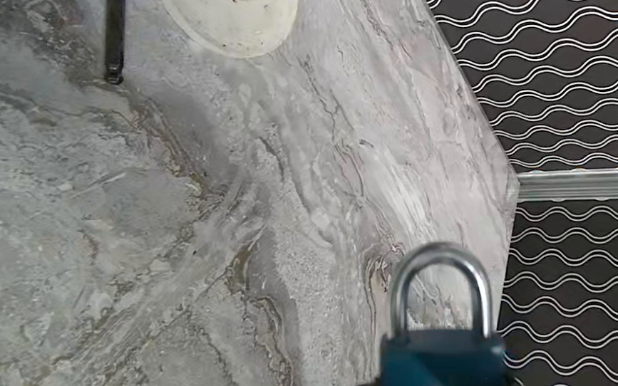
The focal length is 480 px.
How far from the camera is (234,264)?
1.240ft

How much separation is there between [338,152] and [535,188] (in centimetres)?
53.0

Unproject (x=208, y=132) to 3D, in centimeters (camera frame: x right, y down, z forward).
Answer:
(-6.4, -4.1, 36.1)

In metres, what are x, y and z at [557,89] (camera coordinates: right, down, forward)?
(0.370, -0.145, 0.642)

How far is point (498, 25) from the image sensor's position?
1.966 ft

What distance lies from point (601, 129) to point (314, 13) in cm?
51.7

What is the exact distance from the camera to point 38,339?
0.975 ft

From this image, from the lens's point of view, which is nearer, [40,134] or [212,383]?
[40,134]

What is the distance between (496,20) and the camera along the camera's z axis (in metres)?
0.595

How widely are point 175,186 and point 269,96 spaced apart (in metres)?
0.100

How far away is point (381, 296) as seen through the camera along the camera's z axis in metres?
0.503

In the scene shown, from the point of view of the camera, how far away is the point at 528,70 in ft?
2.100

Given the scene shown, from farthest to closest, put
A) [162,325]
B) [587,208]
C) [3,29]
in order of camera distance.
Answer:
1. [587,208]
2. [162,325]
3. [3,29]

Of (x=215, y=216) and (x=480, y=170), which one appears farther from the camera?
(x=480, y=170)

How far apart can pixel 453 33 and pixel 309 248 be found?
0.387 m

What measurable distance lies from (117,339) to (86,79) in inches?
5.45

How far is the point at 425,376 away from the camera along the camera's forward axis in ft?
0.297

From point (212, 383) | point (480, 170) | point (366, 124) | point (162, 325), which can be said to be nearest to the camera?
point (162, 325)

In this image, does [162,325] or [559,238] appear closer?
[162,325]

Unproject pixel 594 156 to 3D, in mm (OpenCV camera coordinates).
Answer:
(484, -55, 722)

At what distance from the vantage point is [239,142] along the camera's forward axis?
1.242ft

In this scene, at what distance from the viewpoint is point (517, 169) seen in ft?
2.735

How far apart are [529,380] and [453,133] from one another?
377 millimetres
